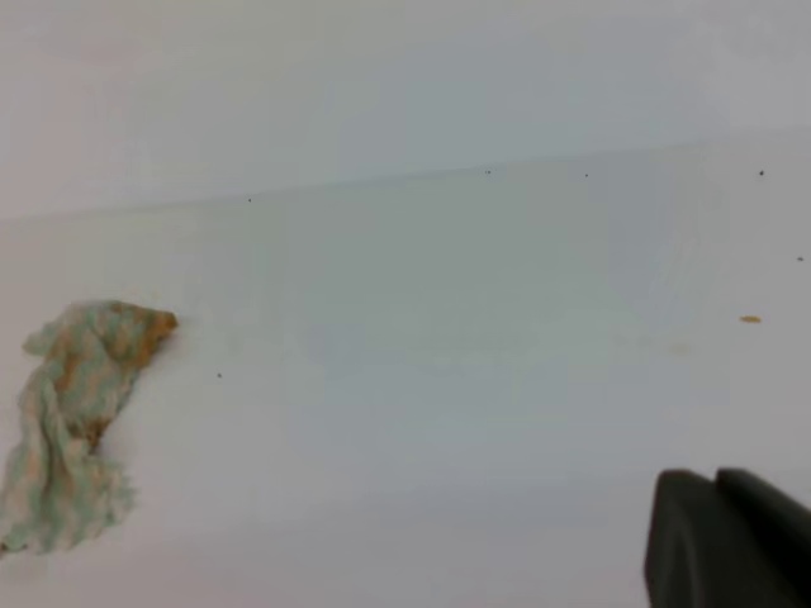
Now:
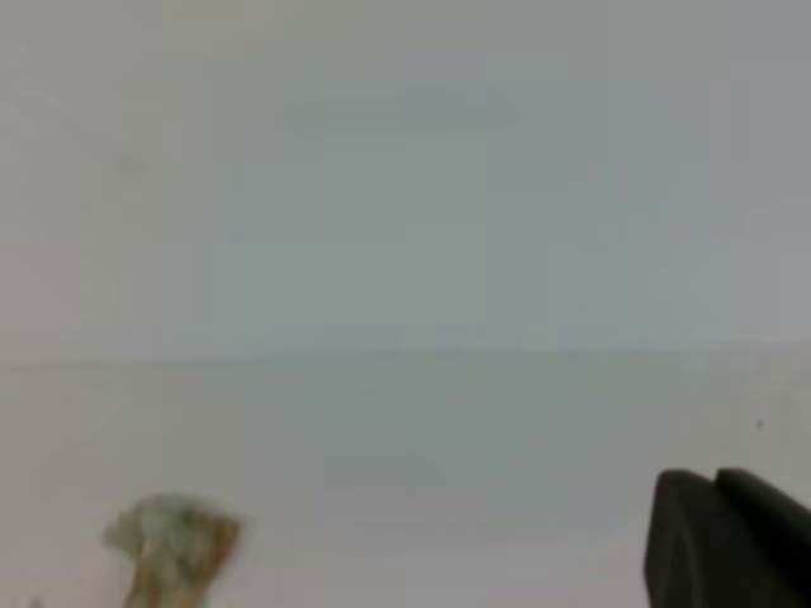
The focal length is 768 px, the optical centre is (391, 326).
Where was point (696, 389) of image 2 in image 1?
[688, 167]
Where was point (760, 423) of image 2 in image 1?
[761, 186]
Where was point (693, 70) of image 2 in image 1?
out of view
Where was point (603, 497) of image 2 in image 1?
[595, 250]
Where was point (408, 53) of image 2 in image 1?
out of view
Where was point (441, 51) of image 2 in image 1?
out of view
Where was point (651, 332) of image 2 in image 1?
[635, 119]
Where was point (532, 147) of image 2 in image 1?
out of view
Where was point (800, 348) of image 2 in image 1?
[794, 132]
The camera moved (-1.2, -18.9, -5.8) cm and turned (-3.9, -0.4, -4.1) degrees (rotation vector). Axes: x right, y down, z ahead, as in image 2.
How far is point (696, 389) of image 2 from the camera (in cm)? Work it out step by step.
In image 1: (688, 167)
Lens distortion: small
With the camera's turn undone = (688, 167) rotated by (3.9, 0.4, 4.1) degrees = (712, 134)
Disparity in y = 134 - 389 = -255 px
Pixels from centre = 134 - 326 = -192 px
Depth = (focal length * move down - pixels from centre * move ahead) / disparity = (768 * (-18.9) - (-192) * (-5.8)) / (-255) = (-14515.2 - 1113.6) / (-255) = -15628.8 / (-255) = 61.3 cm
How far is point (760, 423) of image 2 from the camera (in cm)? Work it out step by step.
In image 1: (761, 186)
Lens distortion: small
With the camera's turn undone = (761, 186) rotated by (3.9, 0.4, 4.1) degrees = (784, 158)
Disparity in y = 158 - 423 = -265 px
Pixels from centre = 158 - 326 = -168 px
Depth = (focal length * move down - pixels from centre * move ahead) / disparity = (768 * (-18.9) - (-168) * (-5.8)) / (-265) = (-14515.2 - 974.4) / (-265) = -15489.6 / (-265) = 58.5 cm
